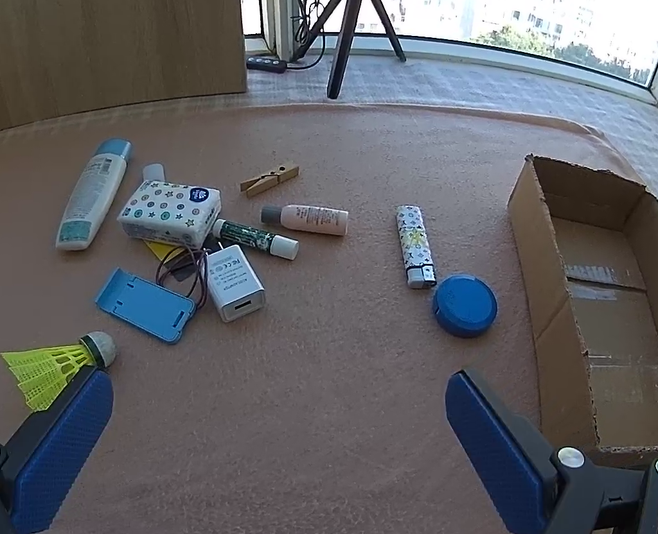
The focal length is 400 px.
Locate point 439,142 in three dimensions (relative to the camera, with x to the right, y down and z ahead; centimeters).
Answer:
(13.0, -14.1, 42.9)

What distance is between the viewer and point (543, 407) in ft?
0.784

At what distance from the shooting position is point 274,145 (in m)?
0.406

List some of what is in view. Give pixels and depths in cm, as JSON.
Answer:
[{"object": "blue phone stand", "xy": [144, 305], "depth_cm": 27.1}, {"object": "wooden clothespin", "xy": [268, 181], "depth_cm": 35.6}, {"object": "white charger", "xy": [236, 282], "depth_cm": 27.0}, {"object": "tissue pack", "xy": [169, 212], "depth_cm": 29.9}, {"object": "pink cloth", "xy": [276, 452], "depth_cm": 22.2}, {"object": "patterned lighter", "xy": [414, 247], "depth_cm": 31.5}]

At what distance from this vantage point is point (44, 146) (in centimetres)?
40.9

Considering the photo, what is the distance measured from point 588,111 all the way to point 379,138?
45.2 cm

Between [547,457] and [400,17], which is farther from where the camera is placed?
[400,17]

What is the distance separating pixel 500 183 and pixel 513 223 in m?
0.067

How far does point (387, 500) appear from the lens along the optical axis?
0.677ft

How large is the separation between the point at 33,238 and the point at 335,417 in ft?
1.069

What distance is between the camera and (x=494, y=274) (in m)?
0.316

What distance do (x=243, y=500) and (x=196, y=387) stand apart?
0.269ft

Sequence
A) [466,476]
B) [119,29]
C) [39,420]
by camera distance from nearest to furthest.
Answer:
[39,420] → [466,476] → [119,29]

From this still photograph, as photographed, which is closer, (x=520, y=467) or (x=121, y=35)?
(x=520, y=467)

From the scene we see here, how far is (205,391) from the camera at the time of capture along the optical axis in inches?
9.54

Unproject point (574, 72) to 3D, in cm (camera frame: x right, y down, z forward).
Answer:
(51.9, -38.5, 62.9)

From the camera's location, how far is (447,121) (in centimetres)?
45.9

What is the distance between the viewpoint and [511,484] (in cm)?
7.0
